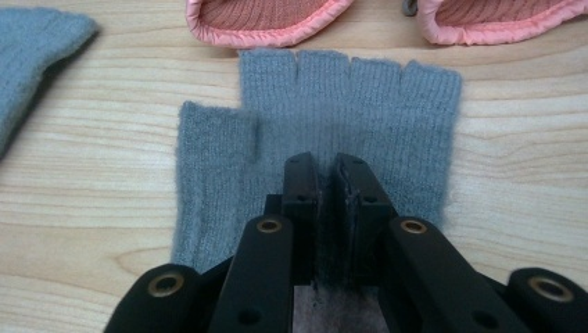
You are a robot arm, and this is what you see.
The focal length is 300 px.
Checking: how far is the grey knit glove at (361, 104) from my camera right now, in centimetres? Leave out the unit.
10.6
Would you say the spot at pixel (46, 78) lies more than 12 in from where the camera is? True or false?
false
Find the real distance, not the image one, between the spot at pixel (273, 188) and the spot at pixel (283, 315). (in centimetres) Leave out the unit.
5.5
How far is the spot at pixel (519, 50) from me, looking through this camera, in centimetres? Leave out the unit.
13.9
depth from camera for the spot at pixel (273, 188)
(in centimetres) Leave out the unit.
9.8
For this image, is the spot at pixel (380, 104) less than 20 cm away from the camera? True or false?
true
